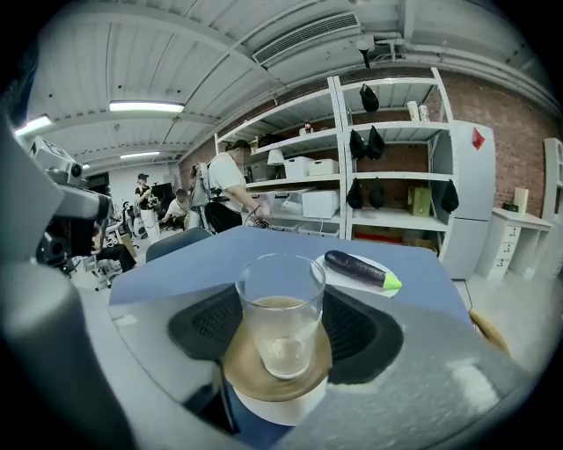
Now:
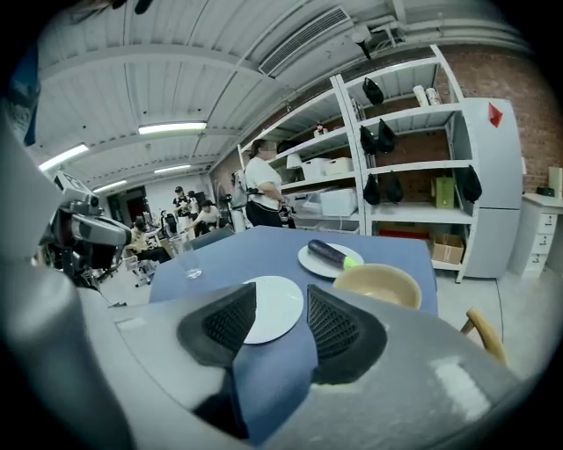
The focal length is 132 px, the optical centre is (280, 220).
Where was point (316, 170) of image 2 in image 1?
[299, 169]
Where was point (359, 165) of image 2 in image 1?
[345, 168]
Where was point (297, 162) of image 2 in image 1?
[280, 158]
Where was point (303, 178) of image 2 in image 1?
[283, 176]
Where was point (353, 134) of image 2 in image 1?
[342, 136]
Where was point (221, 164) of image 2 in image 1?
[192, 154]
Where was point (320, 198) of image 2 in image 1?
[301, 198]
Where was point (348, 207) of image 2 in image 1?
[330, 210]
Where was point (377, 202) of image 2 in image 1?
[359, 206]
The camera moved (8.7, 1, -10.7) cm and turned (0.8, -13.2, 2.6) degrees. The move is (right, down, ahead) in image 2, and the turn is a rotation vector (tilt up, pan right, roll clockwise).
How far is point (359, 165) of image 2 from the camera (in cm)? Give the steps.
Same point in image 1: (345, 168)
Lens distortion: too large to triangulate
Estimated depth ≈ 101.5 cm
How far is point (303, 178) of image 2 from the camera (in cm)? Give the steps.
Same point in image 1: (283, 176)
Lens distortion: small
With the camera's turn undone = (283, 176) rotated by (-0.8, 13.2, -2.6) degrees = (312, 176)
Parallax in x = 312 − 303 = 9 px, too small to triangulate
Estimated depth ≈ 161.3 cm
